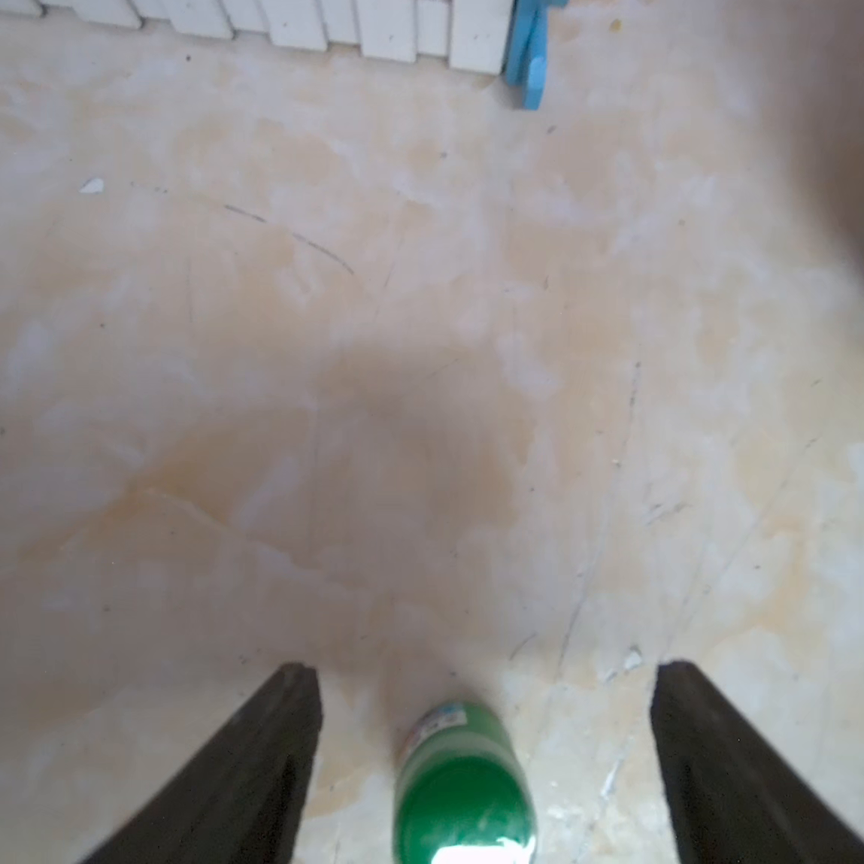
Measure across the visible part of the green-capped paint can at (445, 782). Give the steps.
Physical size ≈ 3.0 cm
Endpoints: (395, 782), (525, 782)
Size in the image = 525 - 395 = 130 px
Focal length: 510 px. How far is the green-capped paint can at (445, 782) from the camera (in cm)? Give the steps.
Depth = focal length · physical size / size in the image = 510 · 3.0 / 130 = 11.8 cm
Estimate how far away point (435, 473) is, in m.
0.162
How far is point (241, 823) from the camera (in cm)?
7.1
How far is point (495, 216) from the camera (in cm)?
18.0
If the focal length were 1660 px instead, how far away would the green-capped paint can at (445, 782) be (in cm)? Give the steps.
Depth = focal length · physical size / size in the image = 1660 · 3.0 / 130 = 38.3 cm
